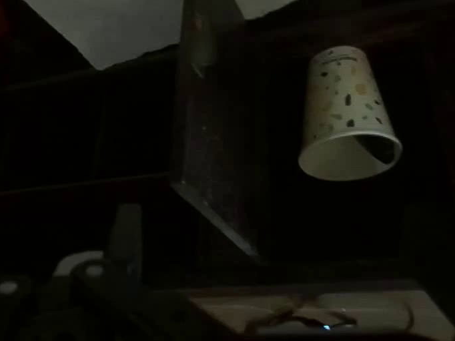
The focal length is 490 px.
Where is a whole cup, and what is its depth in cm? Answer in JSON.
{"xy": [344, 107], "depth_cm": 43.0}
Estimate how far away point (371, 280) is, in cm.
34.7
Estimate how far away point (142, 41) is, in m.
0.494
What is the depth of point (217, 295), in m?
0.378
